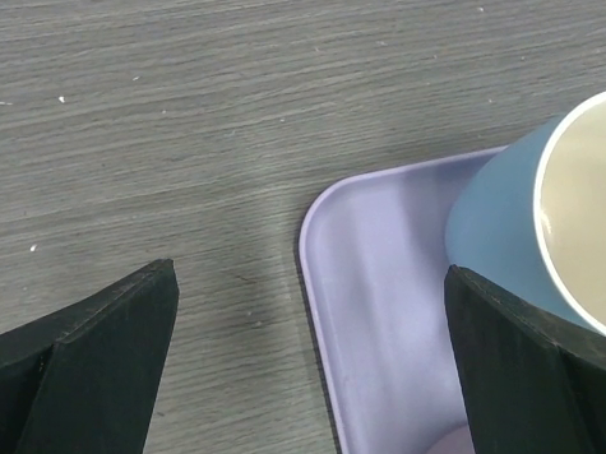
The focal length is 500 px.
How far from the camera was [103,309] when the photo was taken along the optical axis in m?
0.104

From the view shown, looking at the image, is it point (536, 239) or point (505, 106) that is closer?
point (536, 239)

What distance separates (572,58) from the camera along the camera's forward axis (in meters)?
0.271

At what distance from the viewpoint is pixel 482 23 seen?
268mm

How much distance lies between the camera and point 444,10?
0.267m

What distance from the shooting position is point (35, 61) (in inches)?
9.54

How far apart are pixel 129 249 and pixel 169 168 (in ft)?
0.139

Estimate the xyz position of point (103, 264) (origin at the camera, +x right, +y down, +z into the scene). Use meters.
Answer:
(-0.092, 0.017, 0.234)

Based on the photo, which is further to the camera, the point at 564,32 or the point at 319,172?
the point at 564,32

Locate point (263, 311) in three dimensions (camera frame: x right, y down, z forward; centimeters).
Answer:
(-1.9, 4.0, 23.9)

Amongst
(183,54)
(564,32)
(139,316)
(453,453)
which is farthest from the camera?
(564,32)

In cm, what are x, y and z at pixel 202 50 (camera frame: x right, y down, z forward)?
(-5.1, -8.9, 25.1)

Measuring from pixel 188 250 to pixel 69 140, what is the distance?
0.254 ft

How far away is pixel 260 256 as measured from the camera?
9.51 inches

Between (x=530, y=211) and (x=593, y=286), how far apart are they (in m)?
0.086

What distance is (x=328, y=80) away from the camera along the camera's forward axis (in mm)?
256

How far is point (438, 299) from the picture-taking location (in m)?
0.245

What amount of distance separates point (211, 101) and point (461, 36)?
0.456 ft

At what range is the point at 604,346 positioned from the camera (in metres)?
0.084

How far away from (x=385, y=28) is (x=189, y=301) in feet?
0.568

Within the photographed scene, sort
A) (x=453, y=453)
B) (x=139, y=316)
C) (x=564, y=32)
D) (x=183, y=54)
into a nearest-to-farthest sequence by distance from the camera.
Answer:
(x=139, y=316)
(x=453, y=453)
(x=183, y=54)
(x=564, y=32)

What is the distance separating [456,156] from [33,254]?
0.209 meters

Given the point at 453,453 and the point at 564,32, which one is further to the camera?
the point at 564,32
